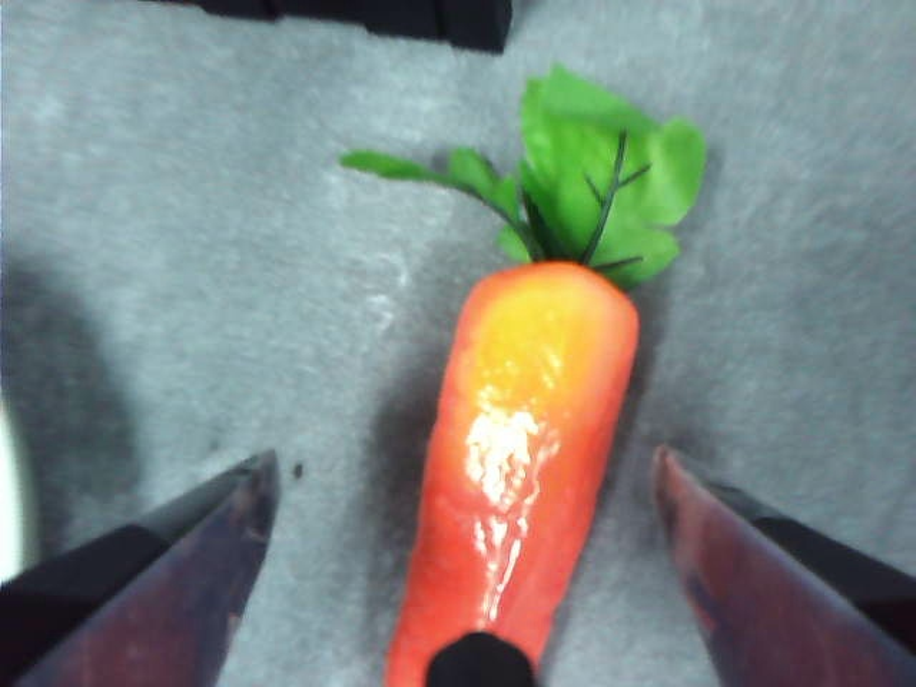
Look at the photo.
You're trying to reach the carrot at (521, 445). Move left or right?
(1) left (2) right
2
